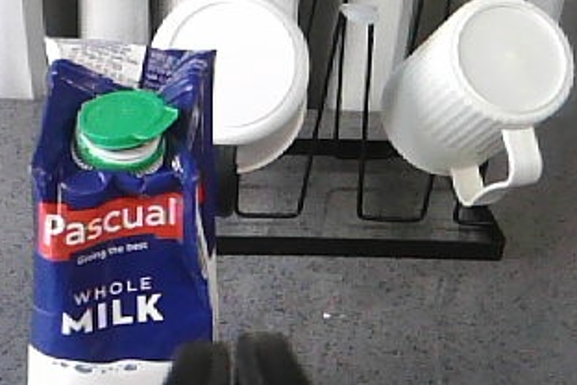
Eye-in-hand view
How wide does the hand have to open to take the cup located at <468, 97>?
4.5 inches

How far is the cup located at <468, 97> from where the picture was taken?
18.7 inches

